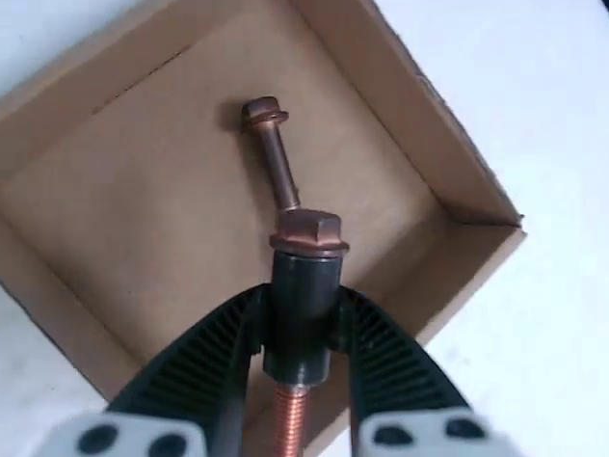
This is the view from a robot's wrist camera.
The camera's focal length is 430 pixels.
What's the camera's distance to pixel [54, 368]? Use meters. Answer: around 0.177 m
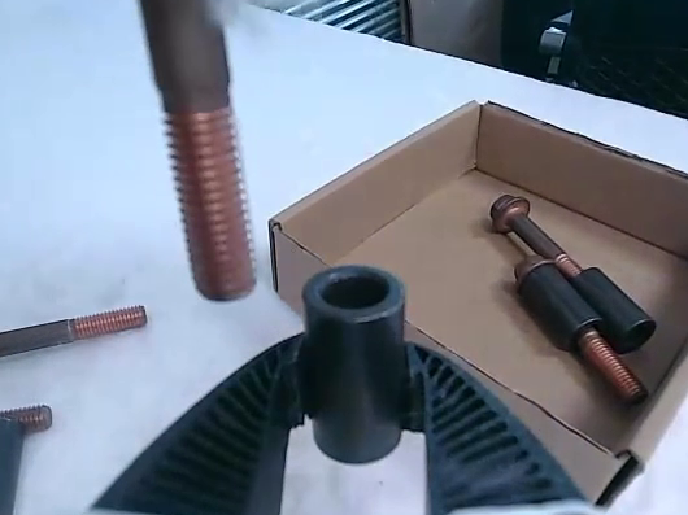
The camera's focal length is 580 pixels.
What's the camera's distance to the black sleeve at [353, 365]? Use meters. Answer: around 0.114 m
